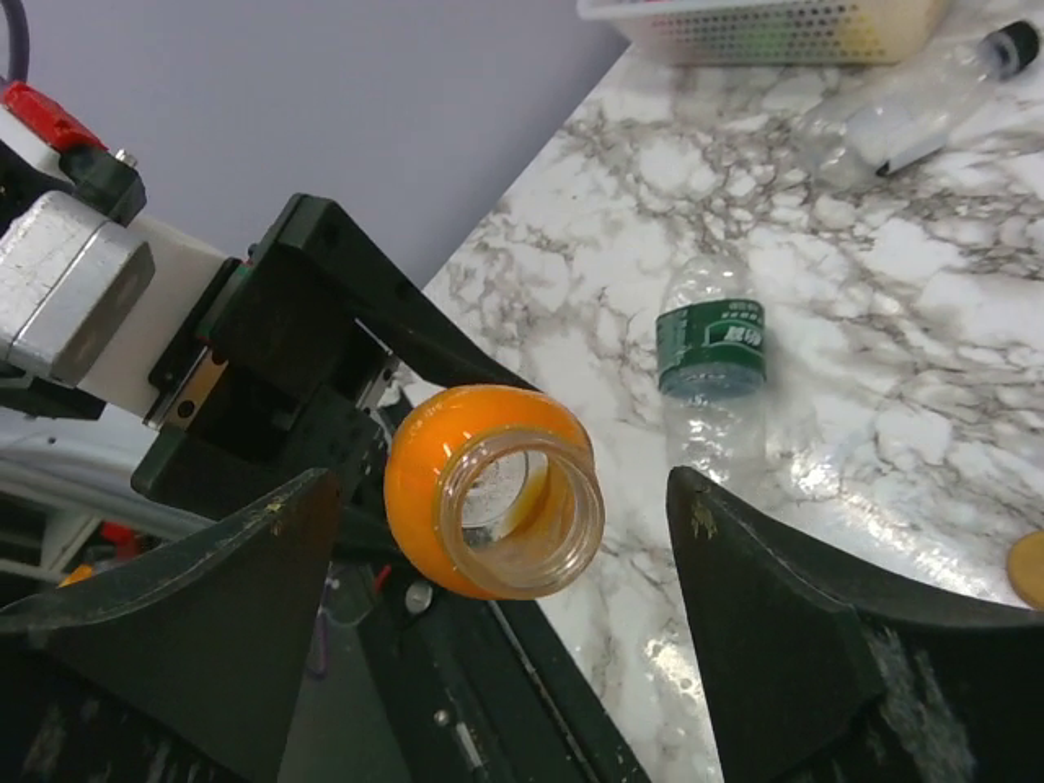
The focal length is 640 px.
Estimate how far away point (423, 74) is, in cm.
68.7
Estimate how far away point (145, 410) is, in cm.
20.1
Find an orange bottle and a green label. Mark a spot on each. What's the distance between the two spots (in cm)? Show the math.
Orange bottle: pixel (495, 506), depth: about 19.0 cm
Green label: pixel (708, 333), depth: about 43.2 cm
Offset in the image plane: about 15.2 cm
Depth offset = 43.2 - 19.0 = 24.2 cm
Total distance = sqrt(offset in the image plane^2 + depth offset^2) = sqrt(15.2^2 + 24.2^2) = 28.6 cm
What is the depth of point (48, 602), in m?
0.074
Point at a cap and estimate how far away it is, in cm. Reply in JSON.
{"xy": [1017, 41], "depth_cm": 41.5}
